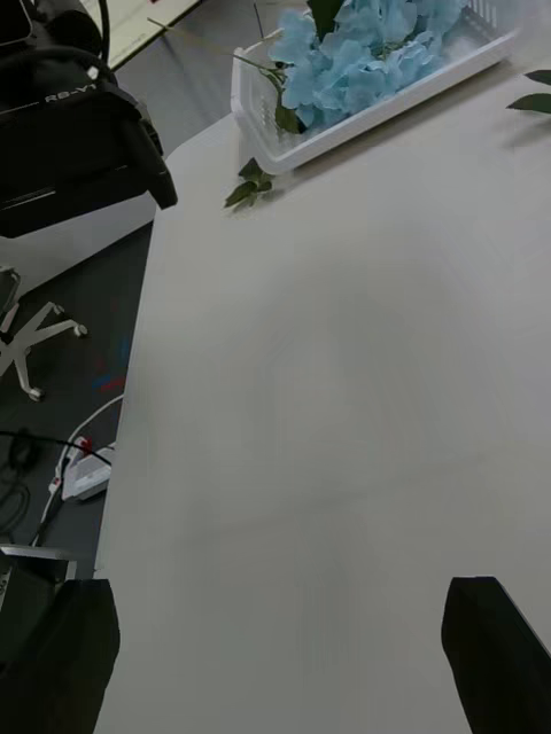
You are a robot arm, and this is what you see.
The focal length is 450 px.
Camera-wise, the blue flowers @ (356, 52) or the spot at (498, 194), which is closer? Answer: spot at (498, 194)
